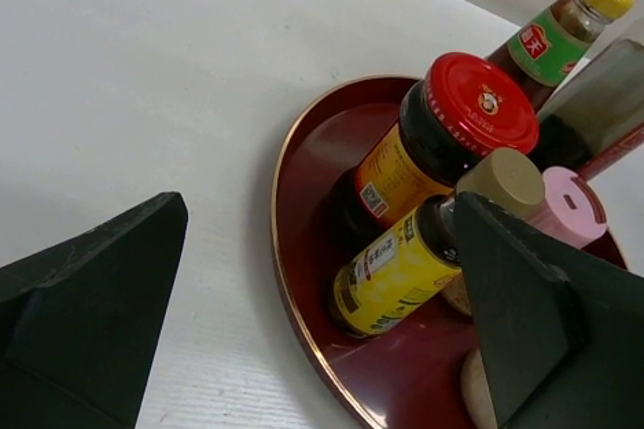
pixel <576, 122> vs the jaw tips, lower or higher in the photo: higher
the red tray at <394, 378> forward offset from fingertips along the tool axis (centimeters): 1
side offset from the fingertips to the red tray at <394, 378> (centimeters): right: 4
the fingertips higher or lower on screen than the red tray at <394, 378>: higher
